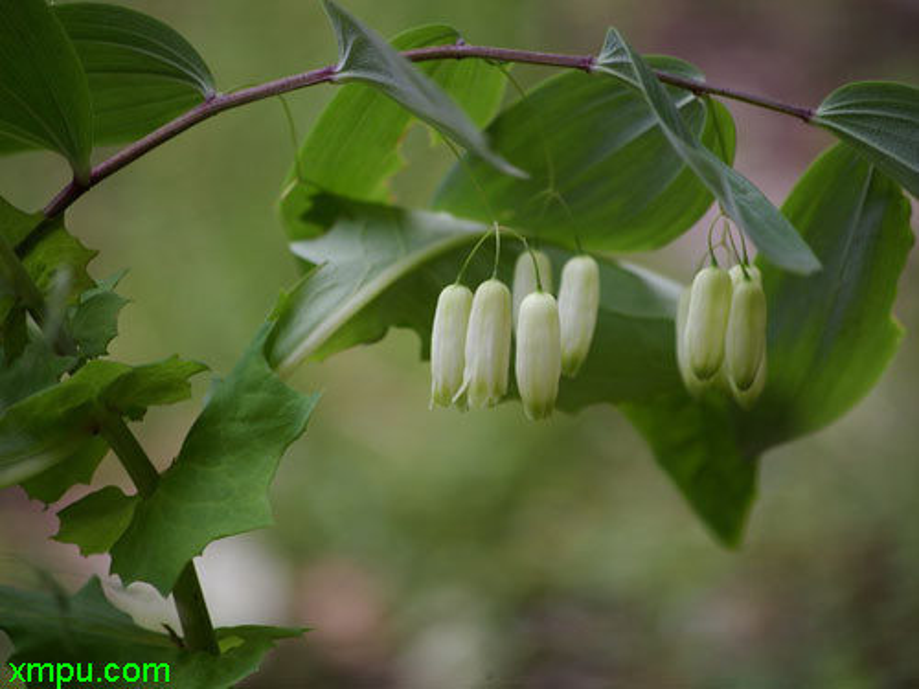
The white flower tube at pixel 539,355 and the green leaf at pixel 431,259 differ in depth, and the closer of them is the white flower tube.
The estimated depth of the flower bud at pixel 487,346 from the camera is 23 cm.
The estimate for the length of the flower bud at pixel 487,346 is 2 cm.
By my estimate, the green stem segment at pixel 188,576 is 22 cm from the camera.
The distance from the small twig at pixel 331,72 to the green stem segment at pixel 188,576 is 8 cm.
